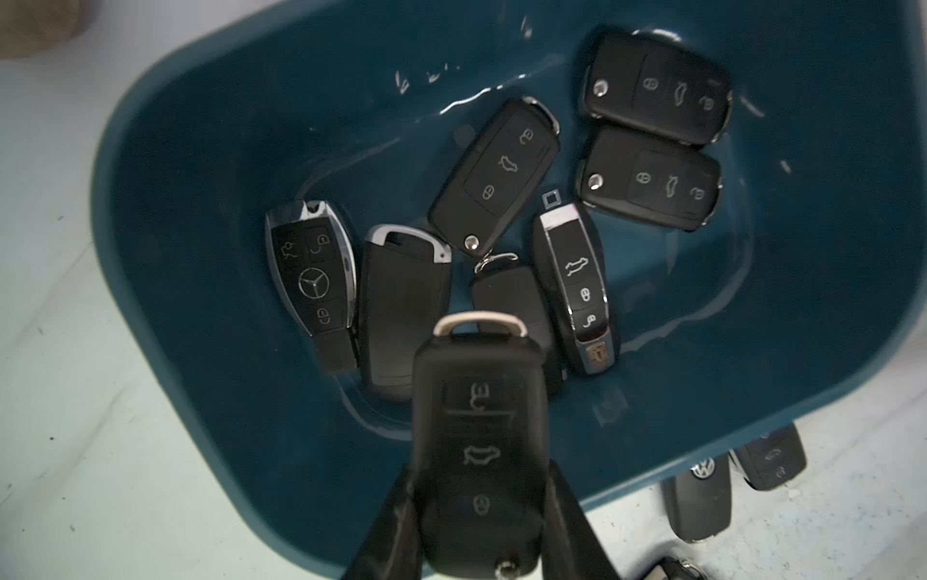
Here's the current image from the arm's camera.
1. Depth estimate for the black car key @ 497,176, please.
approximately 13.3cm
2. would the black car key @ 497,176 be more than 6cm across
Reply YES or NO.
NO
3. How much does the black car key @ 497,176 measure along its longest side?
approximately 6.9cm
